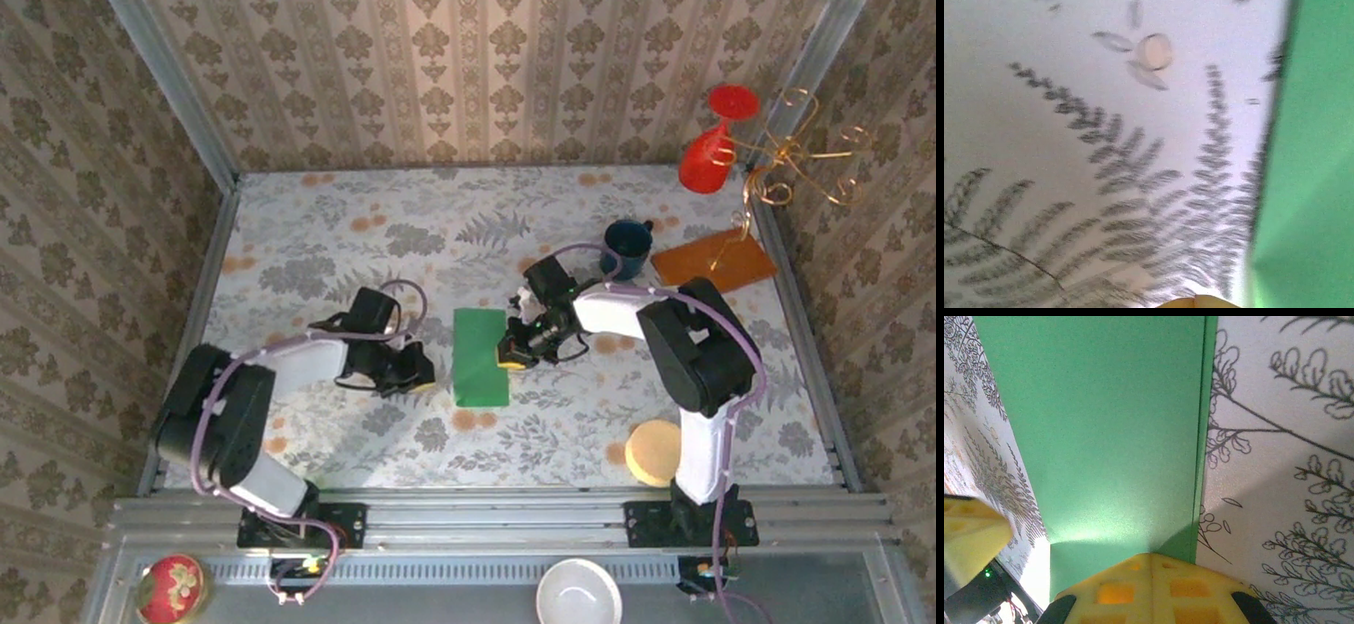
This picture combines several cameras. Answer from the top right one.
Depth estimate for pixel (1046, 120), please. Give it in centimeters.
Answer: I'd estimate 7.1 centimeters.
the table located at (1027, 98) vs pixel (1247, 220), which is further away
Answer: Pixel (1247, 220) is more distant.
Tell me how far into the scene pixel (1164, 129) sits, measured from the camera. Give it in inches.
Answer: Roughly 3.3 inches from the viewpoint.
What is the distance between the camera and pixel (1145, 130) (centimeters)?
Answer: Roughly 8.2 centimeters.
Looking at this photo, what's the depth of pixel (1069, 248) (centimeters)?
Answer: Looks like 8.1 centimeters.
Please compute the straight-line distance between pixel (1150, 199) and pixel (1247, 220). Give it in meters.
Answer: Best guess: 0.039 meters.
